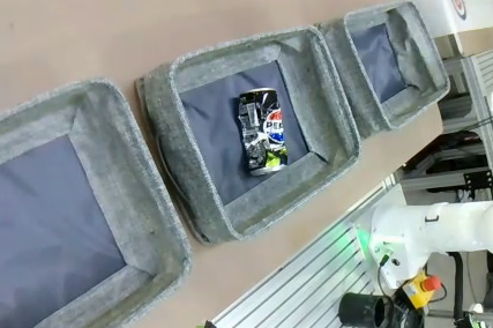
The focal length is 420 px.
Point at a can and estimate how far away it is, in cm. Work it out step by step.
Position in the image: (260, 132)
Edges: (254, 89), (270, 171)
Size in pixels = √((270 − 254)² + (171 − 89)²) = 84 px
Physical size ≈ 11.2 cm
Depth = focal length × physical size ÷ size in pixels = 420 × 11.2 ÷ 84 = 56.0 cm
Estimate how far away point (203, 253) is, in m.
0.518
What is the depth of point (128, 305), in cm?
40.2
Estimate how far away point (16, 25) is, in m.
0.337
